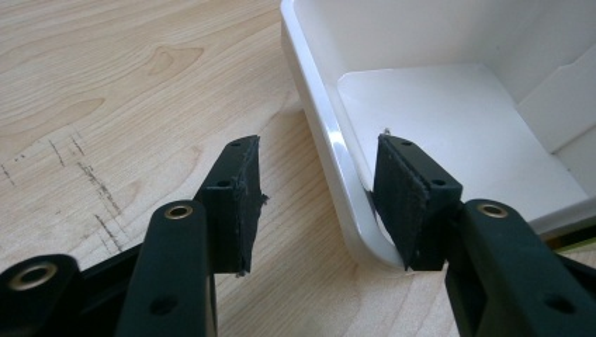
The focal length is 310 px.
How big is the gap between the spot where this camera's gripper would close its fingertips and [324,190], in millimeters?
46

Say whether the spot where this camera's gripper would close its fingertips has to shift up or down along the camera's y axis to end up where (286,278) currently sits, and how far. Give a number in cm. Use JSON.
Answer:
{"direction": "down", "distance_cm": 4.6}

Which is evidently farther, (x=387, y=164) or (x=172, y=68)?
(x=172, y=68)

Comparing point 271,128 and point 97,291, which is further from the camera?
point 271,128

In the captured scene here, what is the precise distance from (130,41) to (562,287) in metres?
0.231

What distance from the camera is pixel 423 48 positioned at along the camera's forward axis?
20.0 cm

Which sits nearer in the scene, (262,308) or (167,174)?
(262,308)

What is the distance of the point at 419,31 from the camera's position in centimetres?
19.0

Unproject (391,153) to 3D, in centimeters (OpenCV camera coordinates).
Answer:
(2.9, -0.5, 9.6)

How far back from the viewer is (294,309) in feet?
0.413

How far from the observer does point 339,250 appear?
14.1 centimetres

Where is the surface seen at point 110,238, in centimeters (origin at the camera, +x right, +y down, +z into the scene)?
(-8.1, 3.0, 13.1)

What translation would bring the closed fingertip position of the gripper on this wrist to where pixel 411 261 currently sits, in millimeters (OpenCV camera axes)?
(21, 24, -27)

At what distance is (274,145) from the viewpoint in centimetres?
16.6

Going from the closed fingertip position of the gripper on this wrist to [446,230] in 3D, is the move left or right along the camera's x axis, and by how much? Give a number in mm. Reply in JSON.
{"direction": "right", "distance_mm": 29}

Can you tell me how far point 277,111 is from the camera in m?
0.179

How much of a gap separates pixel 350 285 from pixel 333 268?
10 mm

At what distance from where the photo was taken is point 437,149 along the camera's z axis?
179 millimetres

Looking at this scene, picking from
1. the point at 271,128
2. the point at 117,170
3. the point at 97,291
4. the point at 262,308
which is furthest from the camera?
the point at 271,128

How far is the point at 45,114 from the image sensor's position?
0.517ft

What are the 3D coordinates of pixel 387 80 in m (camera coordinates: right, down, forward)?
(0.059, -0.058, 0.201)

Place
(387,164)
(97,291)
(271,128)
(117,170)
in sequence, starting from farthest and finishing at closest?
(271,128) → (117,170) → (387,164) → (97,291)

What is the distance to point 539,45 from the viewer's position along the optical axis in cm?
18.6

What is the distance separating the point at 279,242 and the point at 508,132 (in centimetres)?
16.1

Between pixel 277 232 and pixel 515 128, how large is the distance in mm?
167

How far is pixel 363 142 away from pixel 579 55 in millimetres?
129

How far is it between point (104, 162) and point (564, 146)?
257 mm
